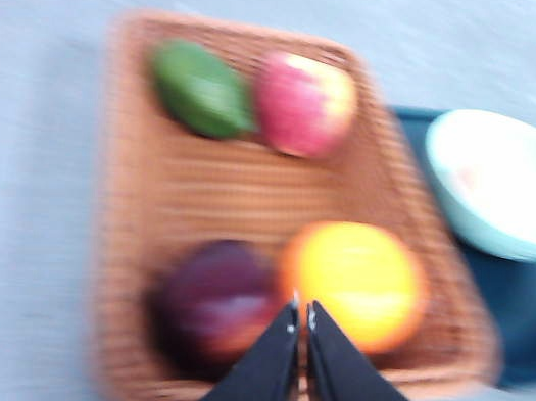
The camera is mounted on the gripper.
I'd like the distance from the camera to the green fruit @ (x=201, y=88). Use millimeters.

Around 328 mm

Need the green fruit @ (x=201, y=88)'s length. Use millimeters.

Around 92 mm

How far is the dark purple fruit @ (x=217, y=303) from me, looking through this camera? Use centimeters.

Around 22 cm

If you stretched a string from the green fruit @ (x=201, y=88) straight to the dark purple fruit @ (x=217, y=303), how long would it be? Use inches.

Around 7 in

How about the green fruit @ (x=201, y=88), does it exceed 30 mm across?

Yes

